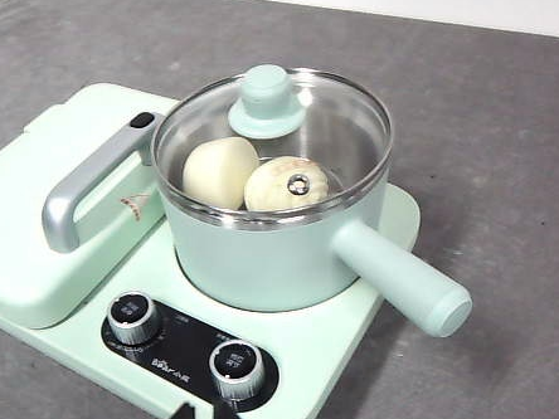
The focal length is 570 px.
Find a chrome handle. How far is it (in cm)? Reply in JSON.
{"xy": [134, 136], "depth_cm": 42.5}
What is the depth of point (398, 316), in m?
0.438
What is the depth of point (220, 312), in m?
0.396
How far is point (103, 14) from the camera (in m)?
0.878
